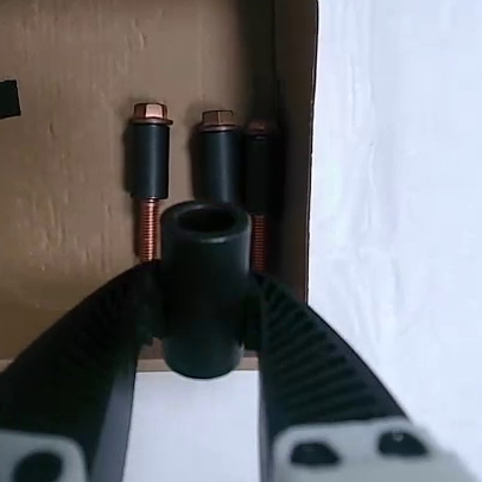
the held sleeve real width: 1.9 centimeters
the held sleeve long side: 4.4 centimeters
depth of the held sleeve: 11.6 centimeters
